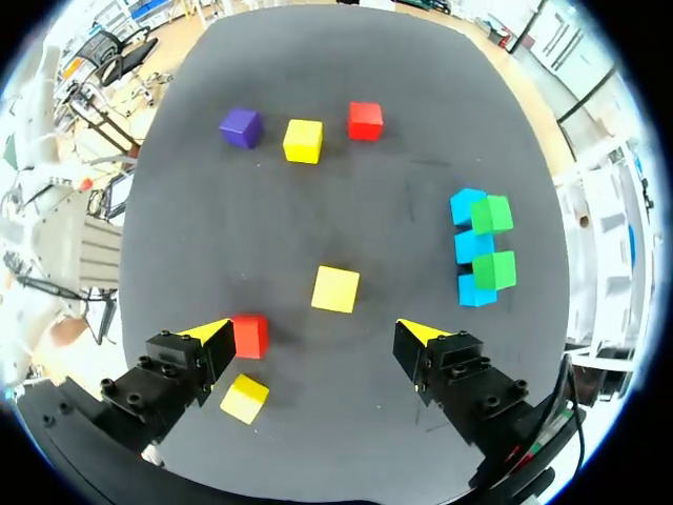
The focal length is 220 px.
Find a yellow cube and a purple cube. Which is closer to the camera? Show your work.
Yellow cube: pixel (334, 289), depth ≈ 15.7 cm
Purple cube: pixel (240, 126), depth ≈ 18.0 cm
Compare the depths: 15.7 < 18.0
Closer to the camera: yellow cube
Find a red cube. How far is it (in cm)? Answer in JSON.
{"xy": [250, 335], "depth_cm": 15.0}
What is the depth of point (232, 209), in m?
0.197
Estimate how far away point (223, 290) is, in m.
0.185
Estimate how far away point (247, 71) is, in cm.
23.2
